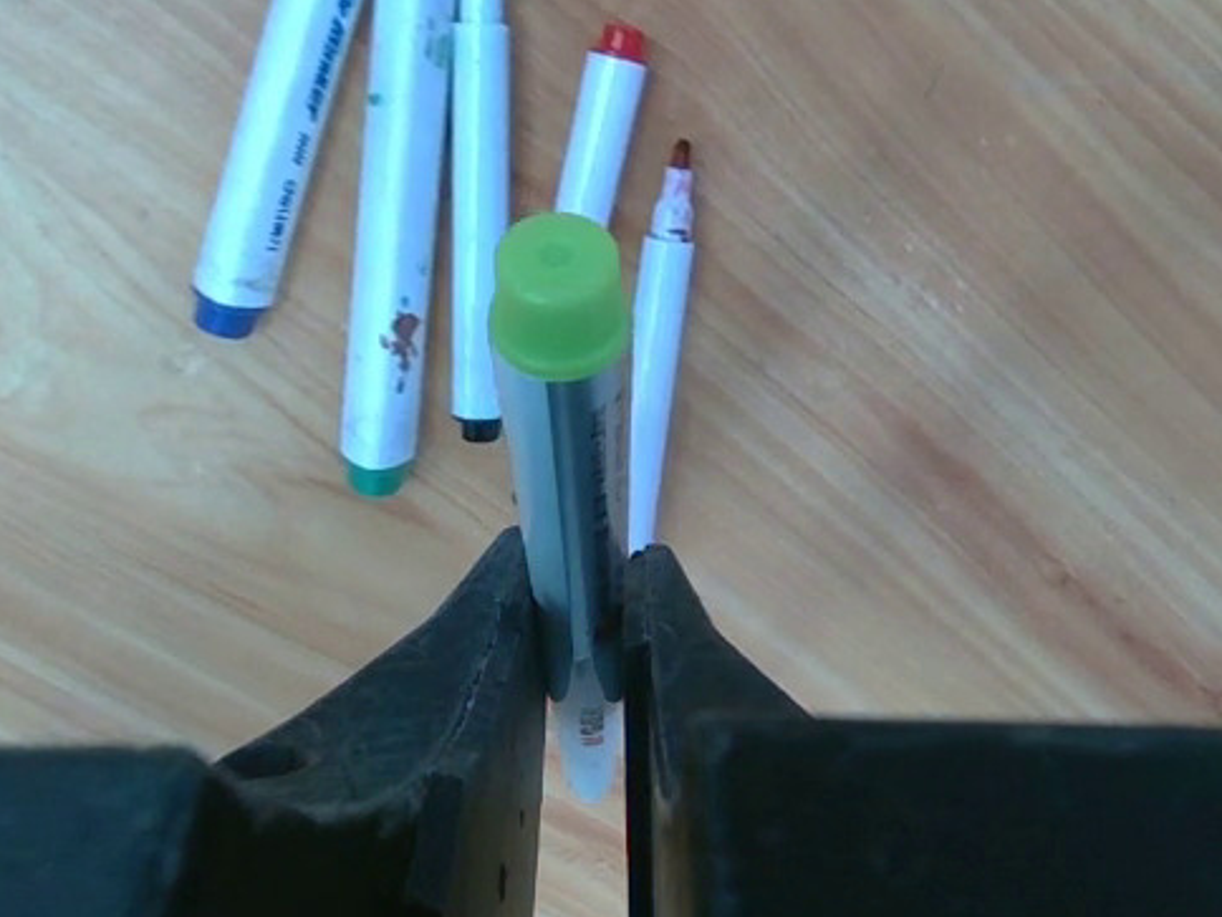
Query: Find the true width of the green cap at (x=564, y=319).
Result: 11 millimetres.
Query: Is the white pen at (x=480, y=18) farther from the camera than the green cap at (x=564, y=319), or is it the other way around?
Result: The white pen.
